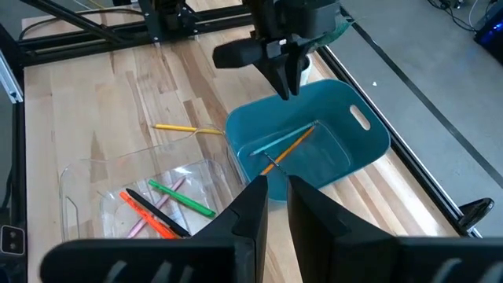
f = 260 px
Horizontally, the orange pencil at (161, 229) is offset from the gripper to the left.
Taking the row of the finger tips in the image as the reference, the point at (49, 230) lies below it.
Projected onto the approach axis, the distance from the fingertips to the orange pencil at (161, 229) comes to 26.8 cm.
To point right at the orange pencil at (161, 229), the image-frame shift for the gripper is down.
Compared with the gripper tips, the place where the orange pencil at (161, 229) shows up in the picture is lower.
